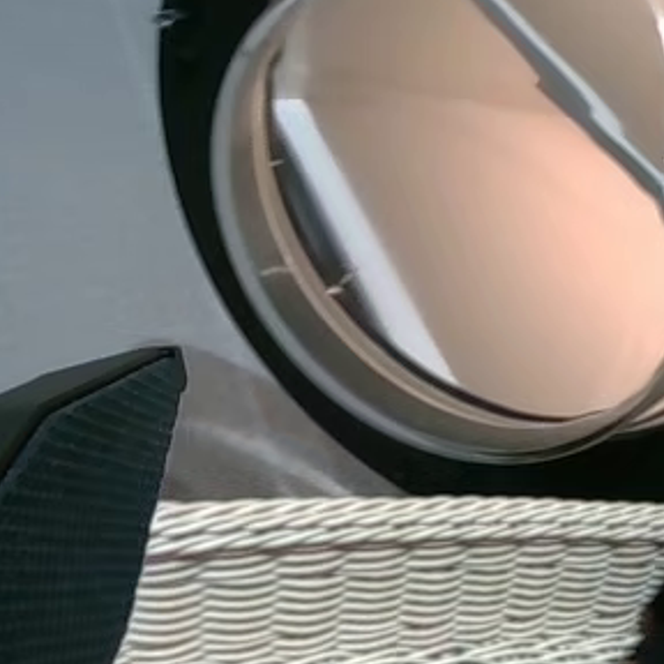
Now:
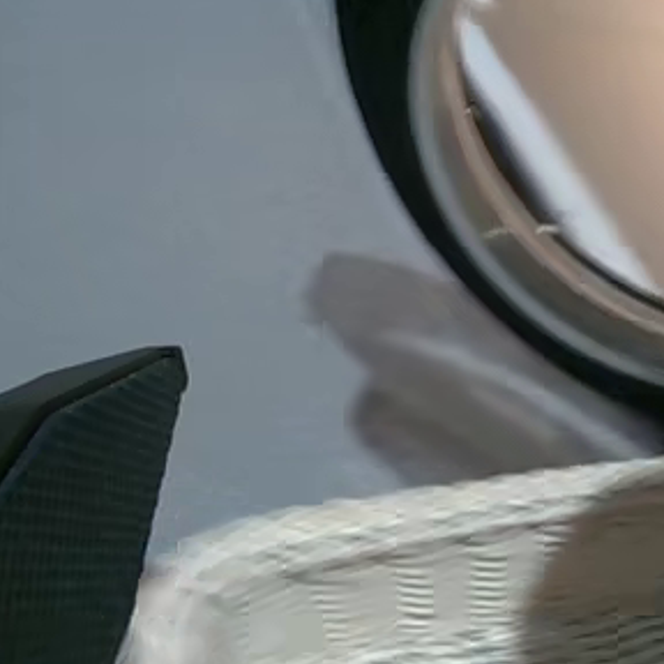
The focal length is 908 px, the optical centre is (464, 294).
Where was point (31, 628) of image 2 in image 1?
on the gripper
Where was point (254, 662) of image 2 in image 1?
out of view
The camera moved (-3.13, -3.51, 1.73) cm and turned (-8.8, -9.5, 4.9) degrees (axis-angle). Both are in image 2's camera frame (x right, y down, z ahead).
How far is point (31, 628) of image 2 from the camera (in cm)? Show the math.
Same point in image 1: it moves with the camera, so can't triangulate
Depth ~ 7.9 cm
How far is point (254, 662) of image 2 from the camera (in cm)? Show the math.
Same point in image 1: out of view, so can't triangulate
Depth ~ 25.0 cm
